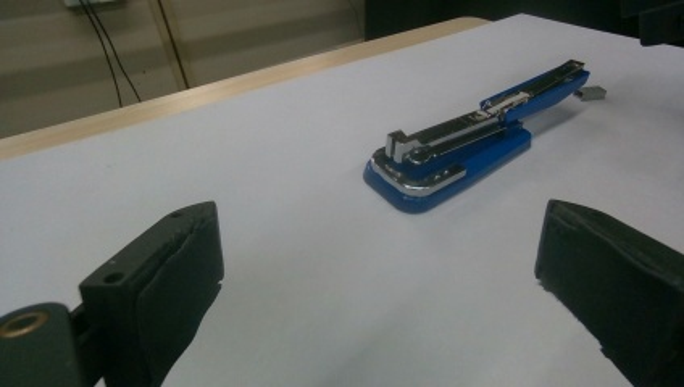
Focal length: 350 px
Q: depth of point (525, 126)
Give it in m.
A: 0.297 m
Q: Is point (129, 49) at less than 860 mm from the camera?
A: no
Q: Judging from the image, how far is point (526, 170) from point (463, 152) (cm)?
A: 5.2 cm
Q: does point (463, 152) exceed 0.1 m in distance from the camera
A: yes
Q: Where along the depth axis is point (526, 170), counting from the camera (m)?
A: 0.252 m
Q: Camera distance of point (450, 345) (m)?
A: 0.158 m
